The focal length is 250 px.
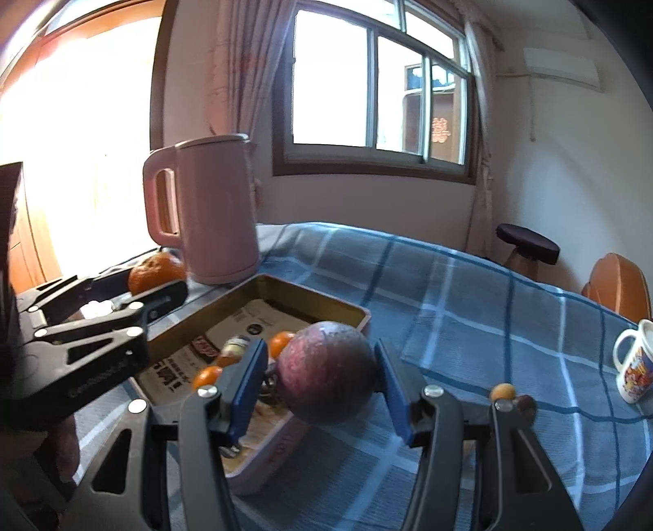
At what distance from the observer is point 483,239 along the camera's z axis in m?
2.022

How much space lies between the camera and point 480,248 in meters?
2.072

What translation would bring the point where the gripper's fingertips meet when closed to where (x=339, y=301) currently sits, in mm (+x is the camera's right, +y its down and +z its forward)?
(21, -14, 132)

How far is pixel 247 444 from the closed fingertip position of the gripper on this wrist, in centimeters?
11.2

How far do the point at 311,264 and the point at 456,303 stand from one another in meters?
0.234

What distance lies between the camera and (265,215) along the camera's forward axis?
3.769 ft

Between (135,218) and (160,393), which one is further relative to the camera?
(135,218)

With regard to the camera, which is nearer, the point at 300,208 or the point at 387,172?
the point at 300,208

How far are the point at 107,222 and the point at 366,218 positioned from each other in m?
1.410

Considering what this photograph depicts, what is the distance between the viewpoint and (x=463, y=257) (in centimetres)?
34.3

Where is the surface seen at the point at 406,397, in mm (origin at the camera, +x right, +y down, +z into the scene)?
(29, 39, 73)

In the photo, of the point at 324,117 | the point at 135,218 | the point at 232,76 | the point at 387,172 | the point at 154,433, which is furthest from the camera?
the point at 387,172

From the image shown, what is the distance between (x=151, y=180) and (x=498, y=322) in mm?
551

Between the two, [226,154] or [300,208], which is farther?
[300,208]

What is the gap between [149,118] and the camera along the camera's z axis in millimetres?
690

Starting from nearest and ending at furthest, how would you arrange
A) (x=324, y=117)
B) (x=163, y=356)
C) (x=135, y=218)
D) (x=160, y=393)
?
(x=160, y=393)
(x=163, y=356)
(x=135, y=218)
(x=324, y=117)

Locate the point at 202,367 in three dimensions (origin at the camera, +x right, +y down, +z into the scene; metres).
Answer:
(-0.118, 0.089, 0.223)

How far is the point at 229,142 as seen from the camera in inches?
12.01

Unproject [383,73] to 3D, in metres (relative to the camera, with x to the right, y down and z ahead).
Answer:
(0.418, -1.319, 1.156)

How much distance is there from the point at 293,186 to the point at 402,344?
1053 millimetres

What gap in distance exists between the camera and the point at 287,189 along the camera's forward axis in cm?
114.7

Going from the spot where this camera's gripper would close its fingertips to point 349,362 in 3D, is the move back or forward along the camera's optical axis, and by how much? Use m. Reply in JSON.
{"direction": "back", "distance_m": 0.033}

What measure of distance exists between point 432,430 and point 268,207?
118.2cm

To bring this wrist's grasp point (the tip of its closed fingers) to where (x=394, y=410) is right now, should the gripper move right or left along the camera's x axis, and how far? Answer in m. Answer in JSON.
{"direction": "right", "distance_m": 0.027}

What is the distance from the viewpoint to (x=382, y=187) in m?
1.413

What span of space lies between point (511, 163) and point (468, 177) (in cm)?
56.9

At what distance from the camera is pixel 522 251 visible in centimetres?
147.3
